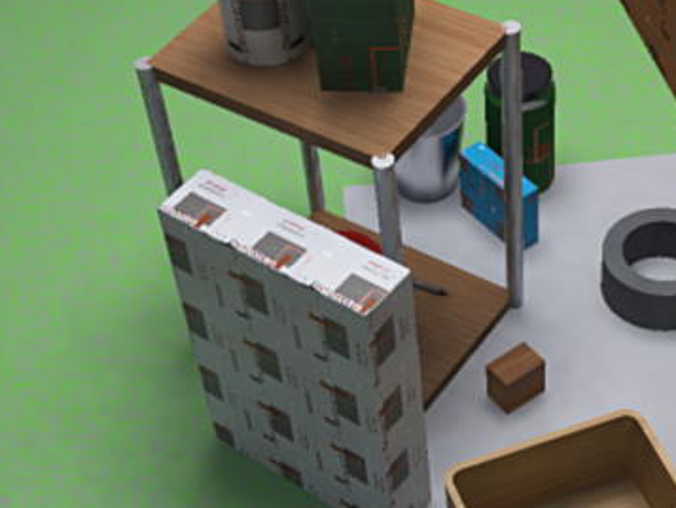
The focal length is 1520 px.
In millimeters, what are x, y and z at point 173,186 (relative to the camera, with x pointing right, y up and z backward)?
(-139, 56, -1289)

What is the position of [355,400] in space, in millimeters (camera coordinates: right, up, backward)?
(13, -110, -1132)

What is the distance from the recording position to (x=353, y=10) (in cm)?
110.2

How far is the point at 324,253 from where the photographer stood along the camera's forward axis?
3.580 ft

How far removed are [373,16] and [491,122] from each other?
37.6 cm

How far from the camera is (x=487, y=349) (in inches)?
54.39

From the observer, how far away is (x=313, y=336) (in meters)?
1.11

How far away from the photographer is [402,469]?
1196 millimetres

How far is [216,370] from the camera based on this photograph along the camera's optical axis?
4.113ft

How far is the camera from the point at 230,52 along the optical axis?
1.19 meters

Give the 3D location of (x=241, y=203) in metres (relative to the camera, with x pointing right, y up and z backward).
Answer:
(-0.072, 0.037, -1.136)

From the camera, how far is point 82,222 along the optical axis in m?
1.55

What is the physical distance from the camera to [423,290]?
4.661 ft
